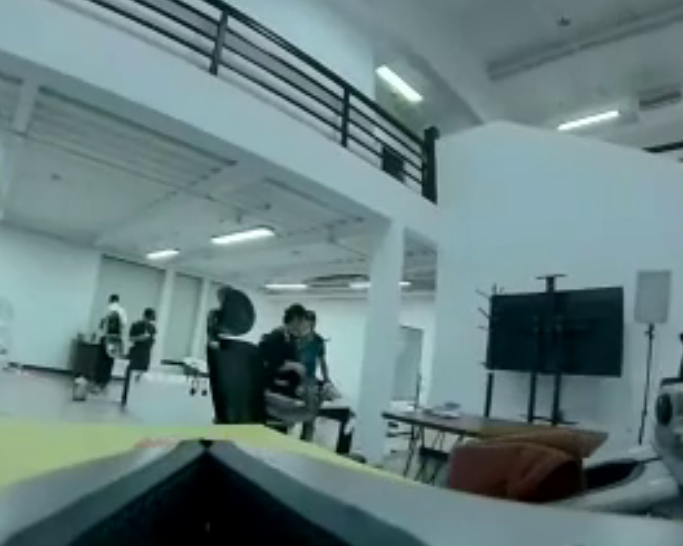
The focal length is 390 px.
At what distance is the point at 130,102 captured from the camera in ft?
6.76

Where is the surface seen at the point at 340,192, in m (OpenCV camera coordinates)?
(0.004, -0.705, 3.492)

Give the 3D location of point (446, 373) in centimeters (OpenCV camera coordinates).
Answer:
(110.7, 103.3, 419.2)

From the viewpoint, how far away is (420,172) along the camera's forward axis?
198.38 inches

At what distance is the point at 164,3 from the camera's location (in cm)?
242.3

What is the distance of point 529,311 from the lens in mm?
3624

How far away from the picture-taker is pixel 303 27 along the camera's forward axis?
3762 millimetres

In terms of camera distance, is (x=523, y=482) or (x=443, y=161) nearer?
(x=523, y=482)

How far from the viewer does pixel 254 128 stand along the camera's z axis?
108.24 inches

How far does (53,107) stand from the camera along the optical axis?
2319mm

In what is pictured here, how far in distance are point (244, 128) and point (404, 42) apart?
3.40 m

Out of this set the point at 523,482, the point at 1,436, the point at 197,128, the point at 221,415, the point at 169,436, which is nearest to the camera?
the point at 523,482

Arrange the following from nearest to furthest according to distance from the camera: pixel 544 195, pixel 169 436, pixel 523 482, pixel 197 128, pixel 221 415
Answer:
pixel 523 482, pixel 169 436, pixel 221 415, pixel 197 128, pixel 544 195

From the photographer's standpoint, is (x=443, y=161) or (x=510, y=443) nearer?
(x=510, y=443)

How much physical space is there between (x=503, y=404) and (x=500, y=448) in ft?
12.56

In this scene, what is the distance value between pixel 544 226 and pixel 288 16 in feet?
10.82

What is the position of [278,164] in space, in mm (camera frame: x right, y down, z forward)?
(-463, -845, 2957)

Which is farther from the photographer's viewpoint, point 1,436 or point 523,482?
point 1,436

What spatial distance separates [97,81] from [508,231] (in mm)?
3997

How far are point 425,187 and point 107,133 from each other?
12.157 feet

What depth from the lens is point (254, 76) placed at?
3.02 meters

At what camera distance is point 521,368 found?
138.36 inches

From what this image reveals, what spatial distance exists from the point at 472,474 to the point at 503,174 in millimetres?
4661
